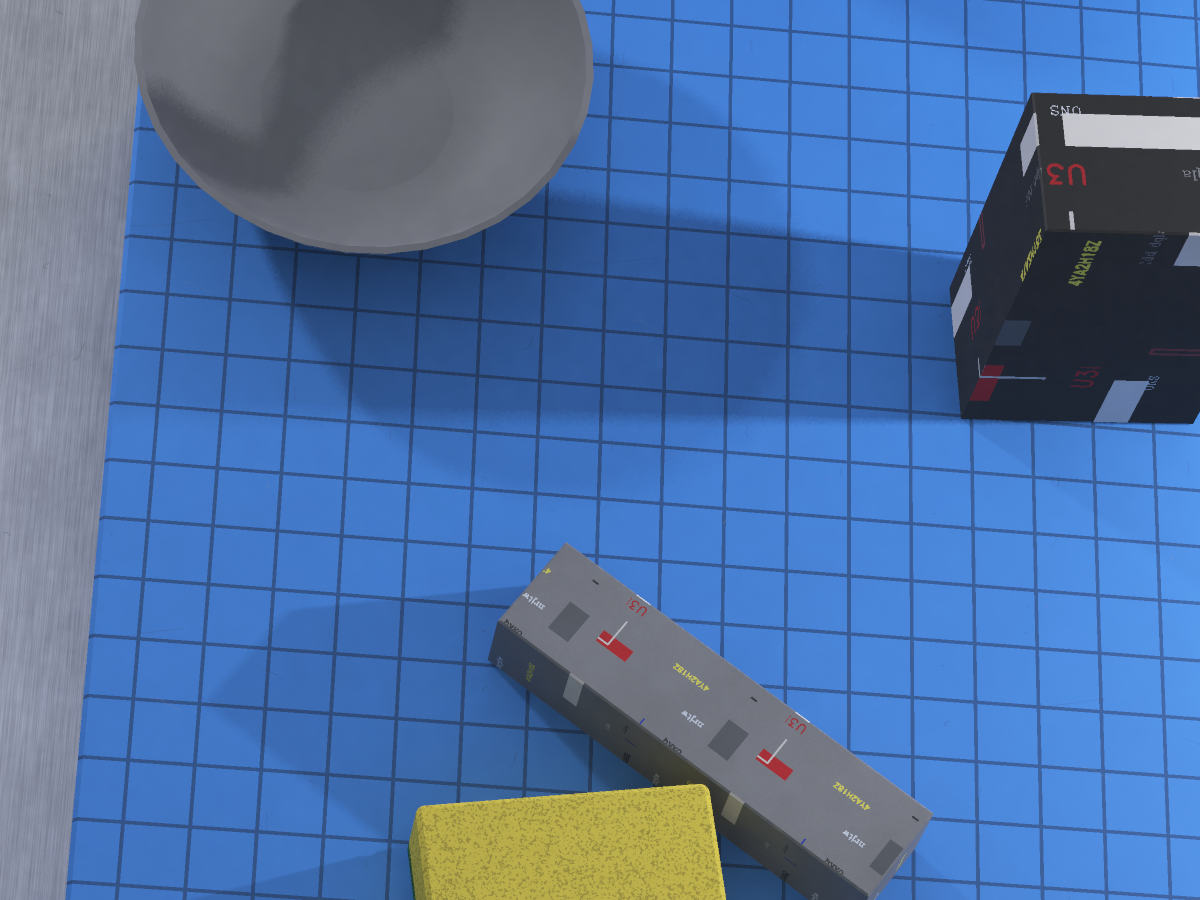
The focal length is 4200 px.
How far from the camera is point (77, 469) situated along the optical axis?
251.9 centimetres

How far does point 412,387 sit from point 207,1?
0.603ft

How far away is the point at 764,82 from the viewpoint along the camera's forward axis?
1.750 meters

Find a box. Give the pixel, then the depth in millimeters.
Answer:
(706,731), 1574 millimeters

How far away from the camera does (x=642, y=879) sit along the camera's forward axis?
154.3cm

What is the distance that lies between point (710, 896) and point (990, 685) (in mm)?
164

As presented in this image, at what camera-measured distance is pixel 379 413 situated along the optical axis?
65.29 inches

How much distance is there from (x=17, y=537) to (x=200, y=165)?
2.841ft

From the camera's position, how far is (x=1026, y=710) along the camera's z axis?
1.637m

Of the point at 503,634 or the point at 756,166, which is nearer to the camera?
the point at 503,634

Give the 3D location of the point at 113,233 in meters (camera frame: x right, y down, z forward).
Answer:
(-0.300, -0.134, 2.593)

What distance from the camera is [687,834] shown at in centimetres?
155.3

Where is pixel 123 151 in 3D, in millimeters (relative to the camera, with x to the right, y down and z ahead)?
(-297, -186, 2620)

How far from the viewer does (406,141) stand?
5.612 feet

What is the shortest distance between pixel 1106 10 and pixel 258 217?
0.387 meters

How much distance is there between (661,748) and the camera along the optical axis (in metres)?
1.573

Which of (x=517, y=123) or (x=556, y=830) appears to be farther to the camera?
(x=517, y=123)
